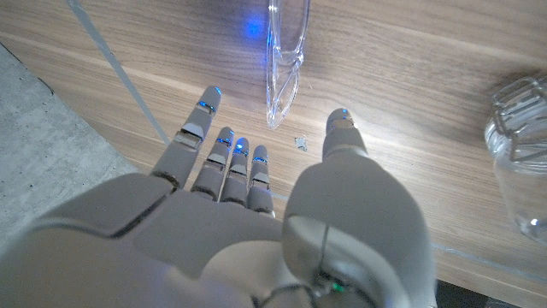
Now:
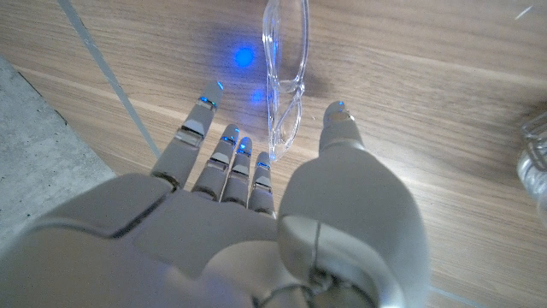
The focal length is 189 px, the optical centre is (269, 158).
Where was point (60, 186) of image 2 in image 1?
[56, 157]
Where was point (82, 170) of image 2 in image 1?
[76, 141]
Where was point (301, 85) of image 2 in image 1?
[300, 56]
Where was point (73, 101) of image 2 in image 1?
[59, 68]
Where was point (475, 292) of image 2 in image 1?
[441, 236]
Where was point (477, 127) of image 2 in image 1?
[456, 96]
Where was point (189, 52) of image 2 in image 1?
[186, 18]
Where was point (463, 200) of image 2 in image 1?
[438, 160]
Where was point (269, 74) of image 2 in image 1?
[270, 45]
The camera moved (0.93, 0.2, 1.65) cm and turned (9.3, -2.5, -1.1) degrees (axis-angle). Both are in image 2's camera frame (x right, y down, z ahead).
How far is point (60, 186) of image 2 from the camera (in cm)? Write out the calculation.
Match in image 1: (56, 157)
Lens distortion: small
Without the rotation = (56, 157) rotated by (-9.3, 2.5, 1.1) degrees = (72, 183)
Disparity in x = 72 - 60 = 12 px
Pixels from centre = 72 - 269 = -197 px
Depth = (focal length * move right - pixels from centre * move ahead) / disparity = (189 * 0.93 - (-197) * 1.65) / 12 = (175.77 - (-325.05)) / 12 = 500.82 / 12 = 41.7 cm
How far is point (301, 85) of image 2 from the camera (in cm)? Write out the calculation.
Match in image 1: (300, 56)
Lens distortion: small, but non-square pixels can throw off triangulation
Estimated depth ≈ 16.5 cm
